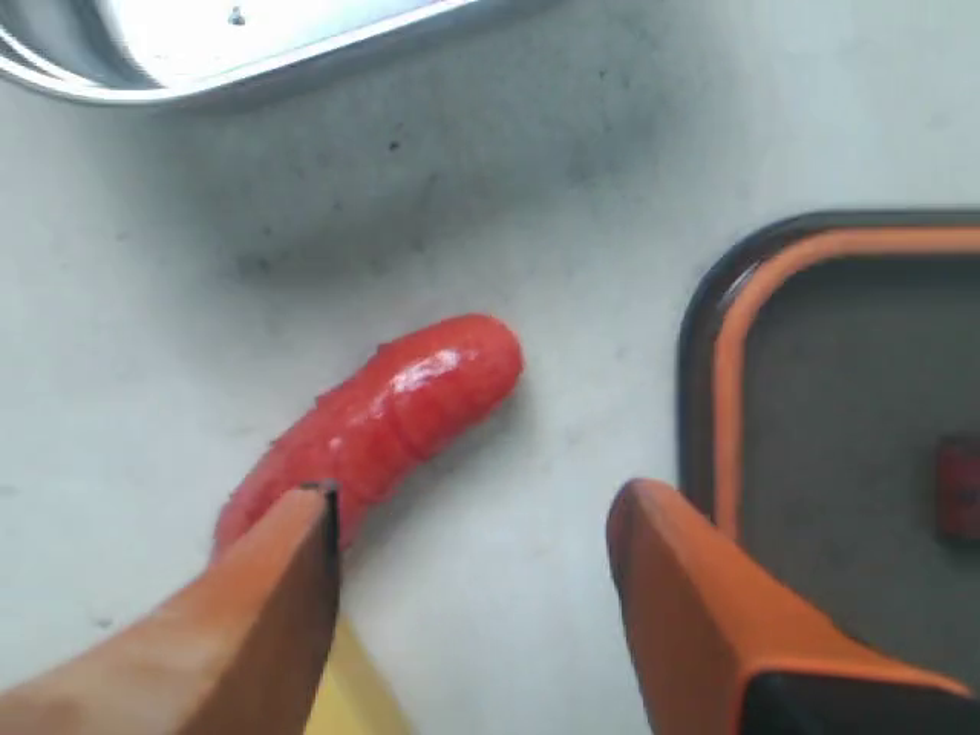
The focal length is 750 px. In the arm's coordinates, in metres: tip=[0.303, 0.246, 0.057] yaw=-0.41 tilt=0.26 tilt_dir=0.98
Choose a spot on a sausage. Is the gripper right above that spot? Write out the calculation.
Sausage: at (386, 418)
Where the gripper would land: (467, 433)
Offset right in the image ≈ -0.018 m
Offset up in the image ≈ 0.009 m
Image right, in the arm's axes = (cos(yaw), sin(yaw)) = (cos(-0.41), sin(-0.41)) = (0.917, -0.399)
Image up, in the arm's axes = (-sin(yaw), cos(yaw)) = (0.399, 0.917)
Move = offset right * image right + offset up * image up = -0.018 * (0.917, -0.399) + 0.009 * (0.399, 0.917) = (-0.013, 0.015) m
New position = tip + move = (0.303, 0.246) + (-0.013, 0.015) = (0.290, 0.261) m
Distance to move = sqrt((-0.013)^2 + 0.015^2) = 0.01985 m
Lined up (within 0.02 m)? 0.01985 < 0.02, so yes
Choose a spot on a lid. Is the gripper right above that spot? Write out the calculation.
Lid: at (858, 415)
Where the gripper would land: (467, 433)
Offset right in the image ≈ 0.106 m
Offset up in the image ≈ 0.005 m
Image right, in the arm's axes = (cos(yaw), sin(yaw)) = (cos(-0.41), sin(-0.41)) = (0.917, -0.399)
Image up, in the arm's axes = (-sin(yaw), cos(yaw)) = (0.399, 0.917)
Move = offset right * image right + offset up * image up = 0.106 * (0.917, -0.399) + 0.005 * (0.399, 0.917) = (0.099, -0.038) m
New position = tip + move = (0.303, 0.246) + (0.099, -0.038) = (0.402, 0.208) m
Distance to move = sqrt(0.099^2 + (-0.038)^2) = 0.106 m
Lined up (within 0.02 m)? 0.106 >= 0.02, so no
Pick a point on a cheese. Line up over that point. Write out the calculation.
Cheese: at (360, 694)
Where the gripper would land: (467, 433)
Offset right in the image ≈ -0.024 m
Offset up in the image ≈ -0.056 m
Image right, in the arm's axes = (cos(yaw), sin(yaw)) = (cos(-0.41), sin(-0.41)) = (0.917, -0.399)
Image up, in the arm's axes = (-sin(yaw), cos(yaw)) = (0.399, 0.917)
Move = offset right * image right + offset up * image up = -0.024 * (0.917, -0.399) + (-0.056) * (0.399, 0.917) = (-0.044, -0.042) m
New position = tip + move = (0.303, 0.246) + (-0.044, -0.042) = (0.259, 0.204) m
Distance to move = sqrt((-0.044)^2 + (-0.042)^2) = 0.061 m
Already lined up (within 0.02 m)? 0.061 >= 0.02, so no
